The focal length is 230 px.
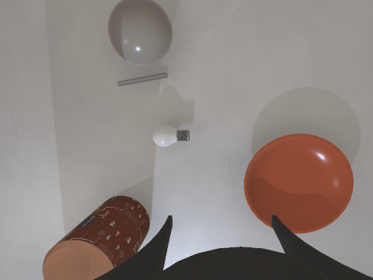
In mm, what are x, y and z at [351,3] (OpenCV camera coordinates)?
(177, -146, 239)

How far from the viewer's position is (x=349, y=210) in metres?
0.275

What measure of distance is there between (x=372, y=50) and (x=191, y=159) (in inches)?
9.30

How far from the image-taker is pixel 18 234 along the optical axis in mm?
352

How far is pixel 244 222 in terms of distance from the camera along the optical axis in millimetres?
297

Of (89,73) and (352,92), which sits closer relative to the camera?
(352,92)

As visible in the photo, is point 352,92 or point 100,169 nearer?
point 352,92

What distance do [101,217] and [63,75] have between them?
0.187 meters

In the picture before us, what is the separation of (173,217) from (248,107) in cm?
17.4

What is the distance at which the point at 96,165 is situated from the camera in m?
0.314

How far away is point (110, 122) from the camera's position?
0.988 ft

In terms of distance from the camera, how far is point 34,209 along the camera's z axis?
340 millimetres

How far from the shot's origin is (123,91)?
0.292 metres

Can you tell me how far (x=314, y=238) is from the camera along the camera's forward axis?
28.7 centimetres

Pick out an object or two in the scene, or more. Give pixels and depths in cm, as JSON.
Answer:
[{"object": "can", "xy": [98, 241], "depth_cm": 21.8}, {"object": "ball", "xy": [140, 31], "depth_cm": 21.4}, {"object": "bowl", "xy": [298, 183], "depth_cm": 27.4}, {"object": "bulb", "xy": [168, 135], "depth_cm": 26.7}]

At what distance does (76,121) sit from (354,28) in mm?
348

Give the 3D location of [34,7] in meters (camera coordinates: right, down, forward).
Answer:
(-0.189, -0.165, 0.291)
